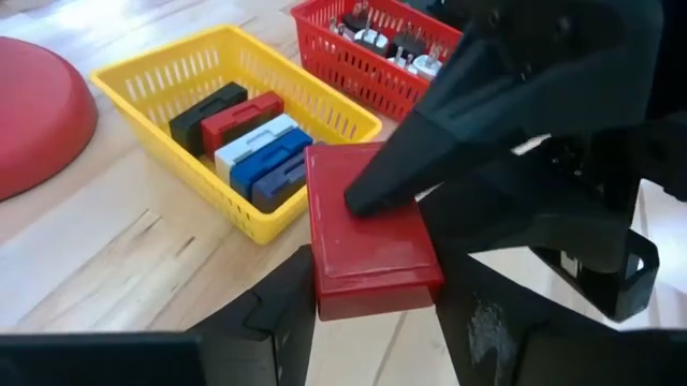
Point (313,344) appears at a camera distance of 20 centimetres.
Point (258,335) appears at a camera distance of 6 centimetres.
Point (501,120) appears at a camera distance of 9 centimetres.
